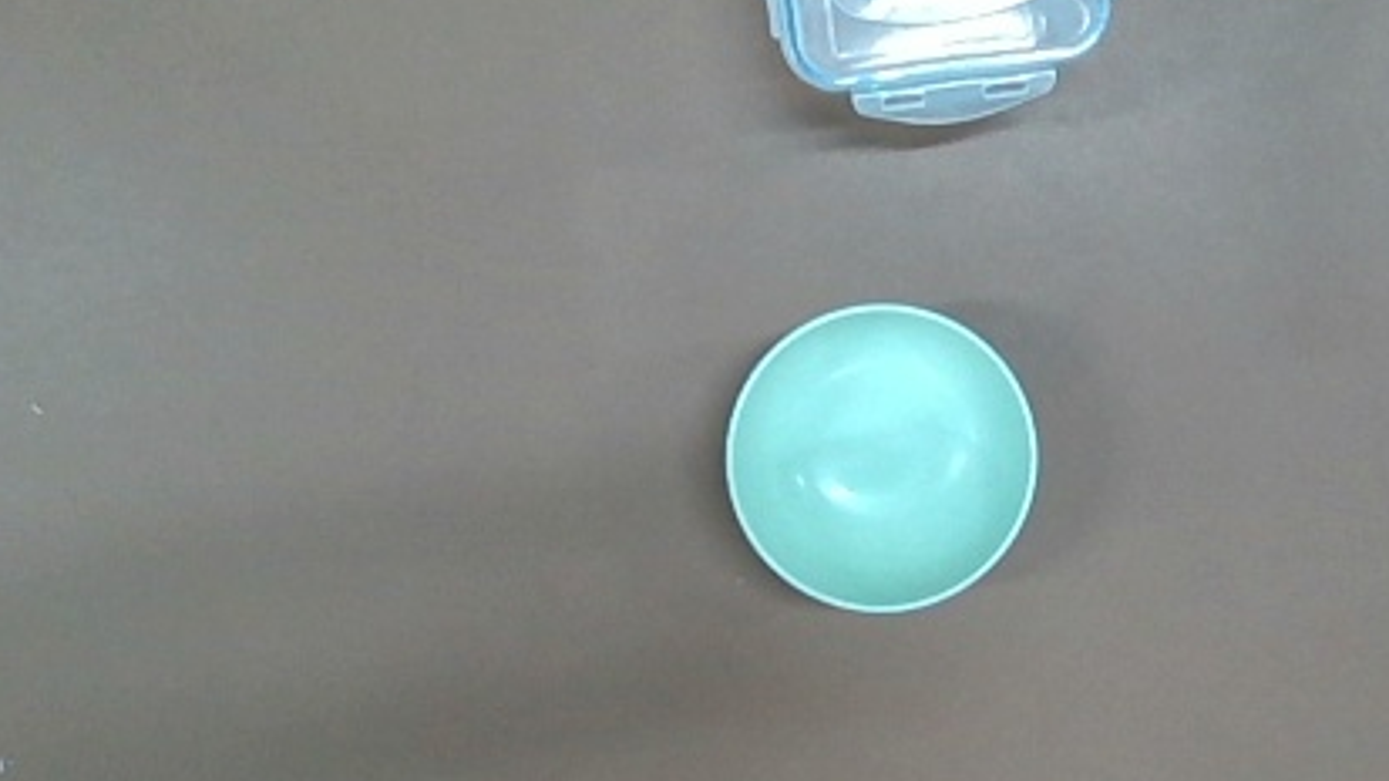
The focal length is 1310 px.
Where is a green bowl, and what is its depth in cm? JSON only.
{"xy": [879, 435], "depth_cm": 60.8}
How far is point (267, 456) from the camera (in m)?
0.605
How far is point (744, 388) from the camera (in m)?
0.581
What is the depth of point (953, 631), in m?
0.626
